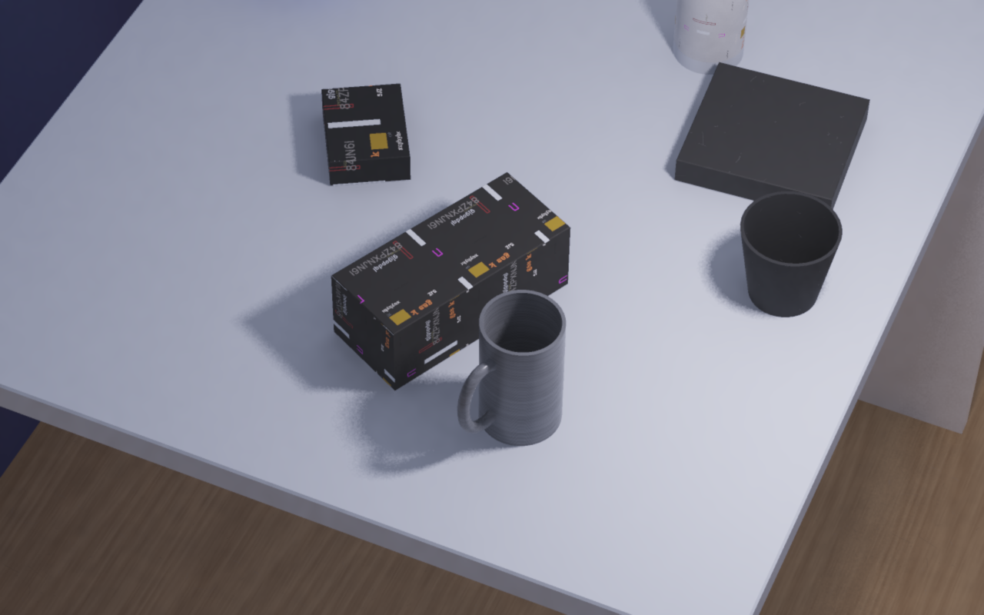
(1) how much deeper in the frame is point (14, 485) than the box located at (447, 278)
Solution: Depth difference is 0.85 m.
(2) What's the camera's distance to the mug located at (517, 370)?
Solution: 2.12 m, roughly.
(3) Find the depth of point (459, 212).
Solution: It's about 2.26 m away.
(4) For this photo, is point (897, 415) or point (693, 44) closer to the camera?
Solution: Closer: point (693, 44)
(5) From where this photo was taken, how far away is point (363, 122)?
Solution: Maybe 2.39 m.
